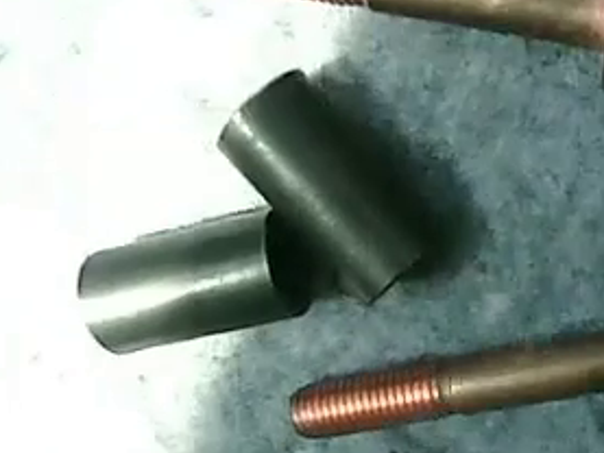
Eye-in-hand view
Query: How far off is point (365, 44) from whoever took this picture? Measure in centimeters. Return JSON.
Result: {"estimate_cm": 15.6}
Query: How far off is point (404, 286) from whoever took this picture? Measure in centimeters. Return JSON.
Result: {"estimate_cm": 16.1}
Query: How far off is point (64, 366) from whoever took this picture? Measure in centimeters. Return JSON.
Result: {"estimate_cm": 18.5}
Query: How far off is point (400, 127) from whoever took this picture? Measure in centimeters. Return JSON.
Result: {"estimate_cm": 15.6}
Query: How far off is point (487, 231) from whoever took this picture? Measure in centimeters. Return JSON.
Result: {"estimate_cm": 15.5}
Query: How far off is point (546, 7) from whoever took this picture? Measure in centimeters. Return JSON.
Result: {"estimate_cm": 13.6}
